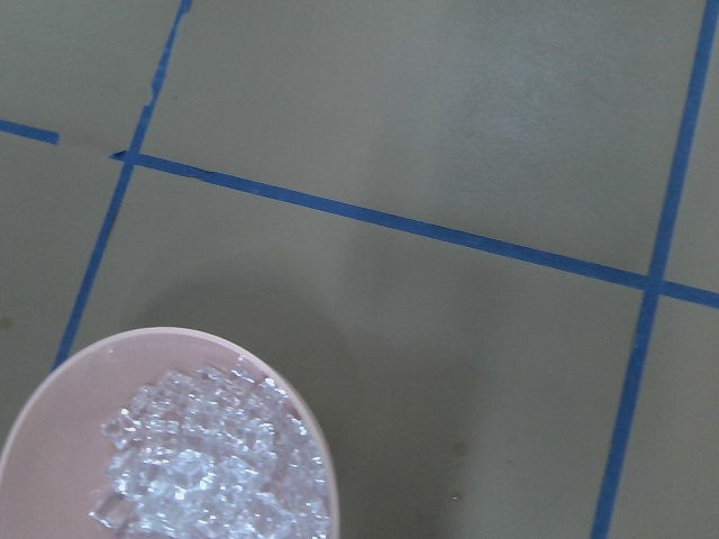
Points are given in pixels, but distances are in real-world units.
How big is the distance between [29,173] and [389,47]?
1.042 feet

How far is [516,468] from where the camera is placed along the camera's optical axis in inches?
13.51

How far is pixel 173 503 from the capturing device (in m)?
0.327

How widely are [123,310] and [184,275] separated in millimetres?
57

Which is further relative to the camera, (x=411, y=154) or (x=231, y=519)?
(x=411, y=154)

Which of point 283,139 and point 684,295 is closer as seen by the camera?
point 684,295

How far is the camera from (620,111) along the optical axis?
0.369 m

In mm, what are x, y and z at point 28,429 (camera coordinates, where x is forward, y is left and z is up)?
(305, 196, -95)

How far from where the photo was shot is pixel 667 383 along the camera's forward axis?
0.337 metres

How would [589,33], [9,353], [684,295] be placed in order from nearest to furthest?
[684,295] → [589,33] → [9,353]

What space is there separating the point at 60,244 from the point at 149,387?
0.521 ft

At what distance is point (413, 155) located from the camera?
0.387 m

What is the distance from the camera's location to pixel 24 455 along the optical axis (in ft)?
1.006

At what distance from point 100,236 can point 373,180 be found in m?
0.225

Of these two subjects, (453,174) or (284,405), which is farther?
(453,174)

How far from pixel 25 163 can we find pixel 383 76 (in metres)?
0.311

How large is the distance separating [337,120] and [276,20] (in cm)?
10.4

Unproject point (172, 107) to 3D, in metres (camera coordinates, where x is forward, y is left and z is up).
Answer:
(0.425, 0.154, 0.132)

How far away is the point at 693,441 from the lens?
33.0cm

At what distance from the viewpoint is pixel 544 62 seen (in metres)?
0.383

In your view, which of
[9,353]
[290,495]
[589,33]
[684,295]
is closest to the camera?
[290,495]

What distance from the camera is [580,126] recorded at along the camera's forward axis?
1.219 feet

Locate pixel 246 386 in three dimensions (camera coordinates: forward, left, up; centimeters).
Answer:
(34.2, 7.5, -7.8)
